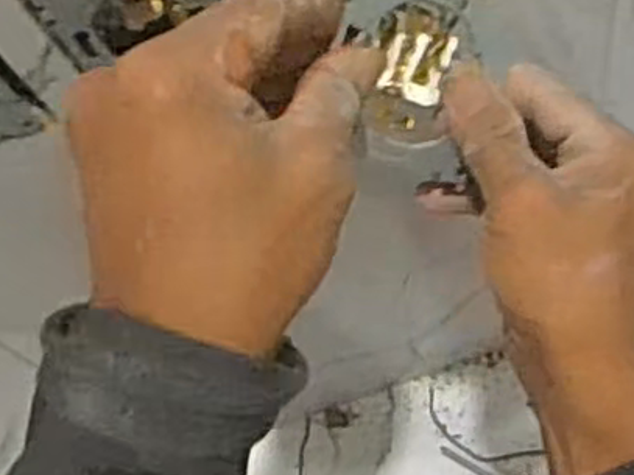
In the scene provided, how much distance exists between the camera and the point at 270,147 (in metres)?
0.306

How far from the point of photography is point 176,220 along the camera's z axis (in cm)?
29.4

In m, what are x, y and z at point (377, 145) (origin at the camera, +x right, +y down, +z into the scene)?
(0.024, -0.034, 0.374)

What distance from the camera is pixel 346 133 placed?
326mm

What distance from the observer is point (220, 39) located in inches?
11.85

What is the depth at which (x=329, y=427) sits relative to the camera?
79.4 cm

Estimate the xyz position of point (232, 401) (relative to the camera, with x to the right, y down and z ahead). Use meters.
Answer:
(-0.023, 0.049, 0.302)

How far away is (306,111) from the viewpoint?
32.4 centimetres

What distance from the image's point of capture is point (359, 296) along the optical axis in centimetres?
79.4

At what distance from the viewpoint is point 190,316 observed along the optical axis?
0.978 ft

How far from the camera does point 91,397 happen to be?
11.72 inches

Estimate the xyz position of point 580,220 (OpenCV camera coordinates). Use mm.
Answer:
(91, -6, 332)
